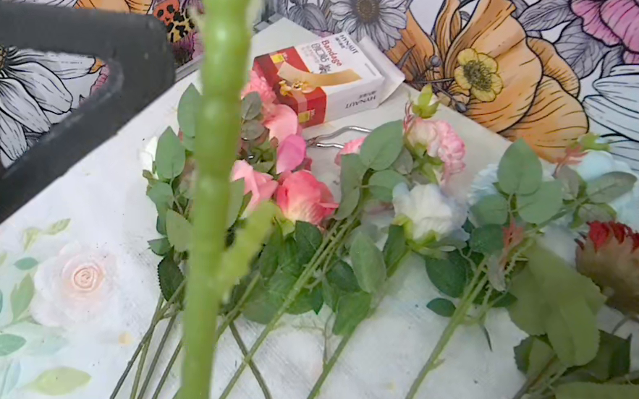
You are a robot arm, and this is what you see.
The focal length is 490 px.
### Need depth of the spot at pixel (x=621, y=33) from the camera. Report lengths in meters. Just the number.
0.521

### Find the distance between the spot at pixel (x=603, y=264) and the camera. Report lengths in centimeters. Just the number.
48.5

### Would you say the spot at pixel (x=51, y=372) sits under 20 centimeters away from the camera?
no

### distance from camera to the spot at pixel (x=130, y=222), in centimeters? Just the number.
50.4

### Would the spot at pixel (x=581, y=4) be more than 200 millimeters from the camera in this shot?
yes

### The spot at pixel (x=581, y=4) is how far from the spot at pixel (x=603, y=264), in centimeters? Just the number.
22.3

